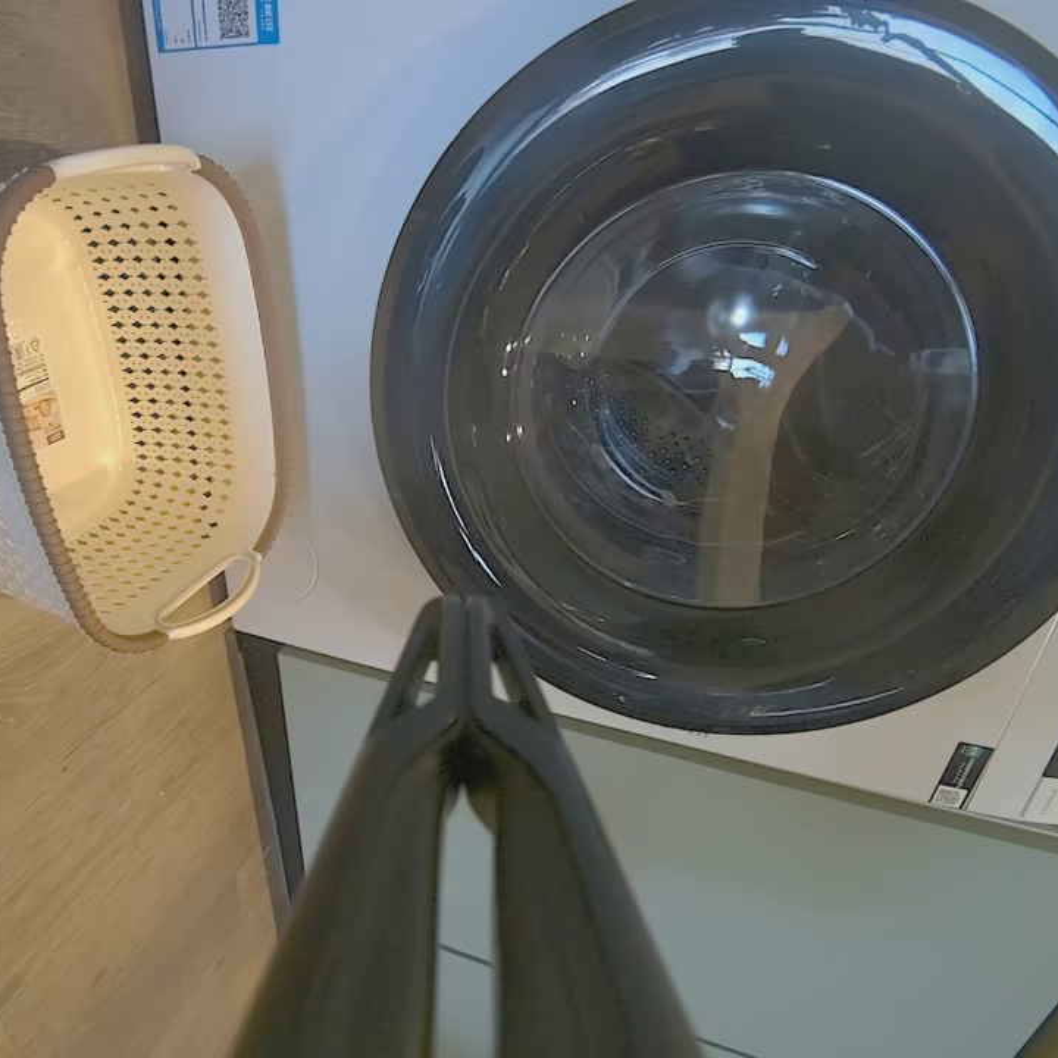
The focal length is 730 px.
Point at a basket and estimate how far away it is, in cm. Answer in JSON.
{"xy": [52, 284], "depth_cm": 55.1}
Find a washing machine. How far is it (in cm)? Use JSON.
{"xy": [835, 325], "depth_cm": 49.1}
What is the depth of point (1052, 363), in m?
0.424
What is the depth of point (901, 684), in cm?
50.7
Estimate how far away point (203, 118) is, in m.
0.543
